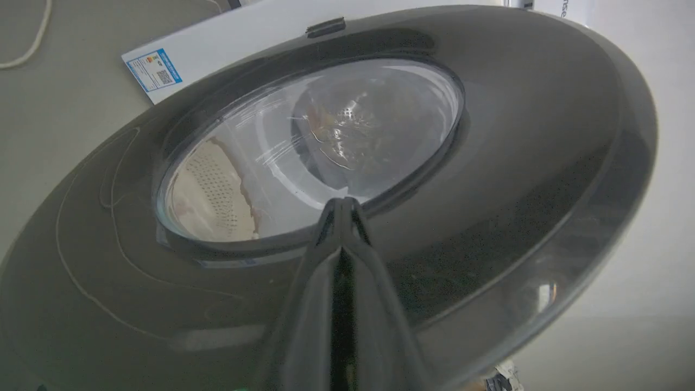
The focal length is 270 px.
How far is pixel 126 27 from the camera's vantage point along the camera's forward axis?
54.4 centimetres

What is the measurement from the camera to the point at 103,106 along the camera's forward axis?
504mm

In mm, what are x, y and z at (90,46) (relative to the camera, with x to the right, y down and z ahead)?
(-493, -277, 482)

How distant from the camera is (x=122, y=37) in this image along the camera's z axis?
0.537m

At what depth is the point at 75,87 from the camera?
0.461 m

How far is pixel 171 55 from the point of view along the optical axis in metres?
0.527

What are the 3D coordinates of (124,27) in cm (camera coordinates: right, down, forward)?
(-47.4, -34.7, 54.0)

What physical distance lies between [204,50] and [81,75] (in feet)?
0.758

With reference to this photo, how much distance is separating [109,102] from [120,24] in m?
0.175

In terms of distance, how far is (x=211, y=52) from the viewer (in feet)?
1.645

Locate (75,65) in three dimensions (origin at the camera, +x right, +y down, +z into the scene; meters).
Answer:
(-0.498, -0.230, 0.459)

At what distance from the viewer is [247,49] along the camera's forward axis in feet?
1.573

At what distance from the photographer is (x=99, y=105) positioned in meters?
0.496

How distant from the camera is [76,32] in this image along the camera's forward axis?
1.505ft

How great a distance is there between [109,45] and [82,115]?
0.162 meters

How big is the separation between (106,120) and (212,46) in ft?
0.856
